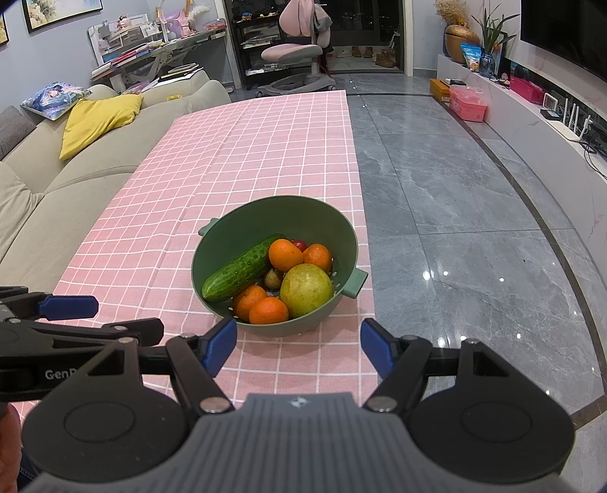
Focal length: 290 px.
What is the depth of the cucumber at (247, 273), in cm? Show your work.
Real size ≈ 3.7 cm
Edge pixels: (236, 257), (254, 283)
Apparent size = √((254 − 236)² + (283 − 257)²) = 32 px
Depth = focal length × real size / apparent size = 290 × 3.7 / 32 = 33.5 cm
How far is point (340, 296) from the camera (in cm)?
27.7
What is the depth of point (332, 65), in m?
2.699
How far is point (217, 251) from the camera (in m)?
0.367
